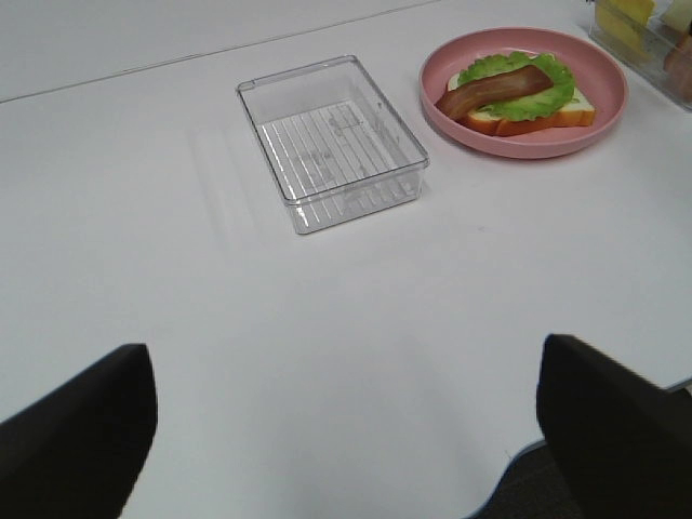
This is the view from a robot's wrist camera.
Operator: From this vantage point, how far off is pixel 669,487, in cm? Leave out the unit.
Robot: 7.8
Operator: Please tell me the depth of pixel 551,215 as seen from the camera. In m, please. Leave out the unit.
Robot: 0.476
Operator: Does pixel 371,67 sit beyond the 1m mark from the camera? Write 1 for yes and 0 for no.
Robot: 0
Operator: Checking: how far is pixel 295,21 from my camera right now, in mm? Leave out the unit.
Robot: 727
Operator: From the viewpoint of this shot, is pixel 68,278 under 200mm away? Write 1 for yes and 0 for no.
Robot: 0
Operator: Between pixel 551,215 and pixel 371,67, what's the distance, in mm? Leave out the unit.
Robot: 294
